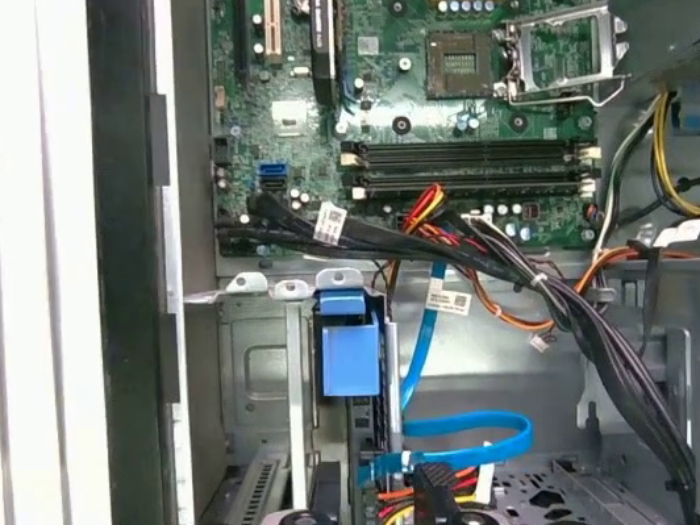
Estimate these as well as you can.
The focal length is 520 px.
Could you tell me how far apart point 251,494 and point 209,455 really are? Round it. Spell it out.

three centimetres

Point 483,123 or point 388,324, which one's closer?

point 388,324

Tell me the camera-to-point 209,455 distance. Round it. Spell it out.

twenty-nine centimetres

